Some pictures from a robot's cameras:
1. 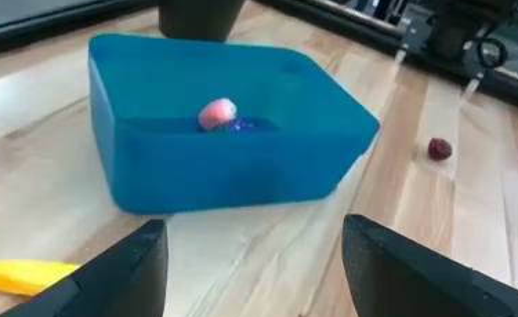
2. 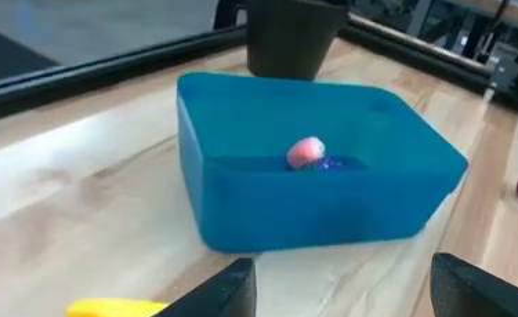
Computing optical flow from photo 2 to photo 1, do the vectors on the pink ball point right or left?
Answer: left
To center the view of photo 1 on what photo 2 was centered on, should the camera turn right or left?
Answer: left
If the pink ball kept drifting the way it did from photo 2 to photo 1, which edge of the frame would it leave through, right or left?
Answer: left
